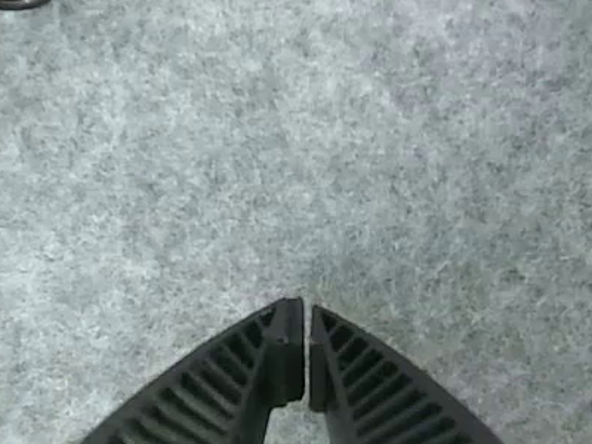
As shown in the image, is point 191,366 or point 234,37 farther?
point 234,37

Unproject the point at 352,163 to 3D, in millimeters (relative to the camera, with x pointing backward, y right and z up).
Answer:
(-143, 12, 13)

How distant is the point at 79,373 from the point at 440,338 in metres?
0.076

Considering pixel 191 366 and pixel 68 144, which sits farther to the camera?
pixel 68 144

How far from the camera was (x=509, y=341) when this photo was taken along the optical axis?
5.31 inches

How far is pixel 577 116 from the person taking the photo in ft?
0.450

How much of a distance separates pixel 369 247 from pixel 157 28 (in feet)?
0.223

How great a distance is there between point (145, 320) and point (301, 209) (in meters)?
0.040

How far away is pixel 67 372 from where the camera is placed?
14.7 centimetres

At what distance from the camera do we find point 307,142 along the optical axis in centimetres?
14.4

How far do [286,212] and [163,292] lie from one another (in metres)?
0.031

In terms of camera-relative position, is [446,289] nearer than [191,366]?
No

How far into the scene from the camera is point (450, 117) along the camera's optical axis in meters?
0.141

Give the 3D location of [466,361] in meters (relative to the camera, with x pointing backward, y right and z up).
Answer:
(-0.136, 0.035, -0.029)

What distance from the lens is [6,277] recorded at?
0.493 feet

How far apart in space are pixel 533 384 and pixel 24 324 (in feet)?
0.353

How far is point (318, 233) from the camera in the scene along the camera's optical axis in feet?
0.467

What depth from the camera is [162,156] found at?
0.148 metres

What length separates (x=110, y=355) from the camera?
146mm

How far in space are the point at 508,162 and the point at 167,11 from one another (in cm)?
8.2

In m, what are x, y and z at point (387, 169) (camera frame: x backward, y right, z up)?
(-0.142, 0.019, 0.011)
